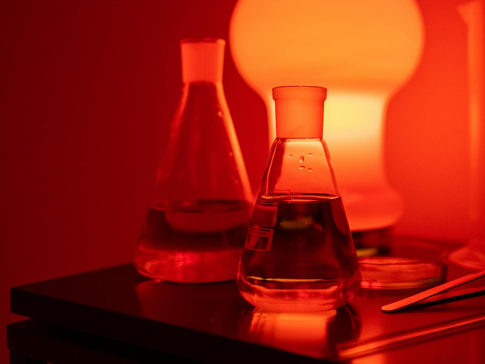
Range to the glass erlenmeyer flask at 198,181? Answer: 58.7 cm
Range to the petri dish? Answer: 54.2 cm
Range to the metal tweezers? Answer: 51.2 cm
Range to the glowing lamp? Answer: 59.6 cm
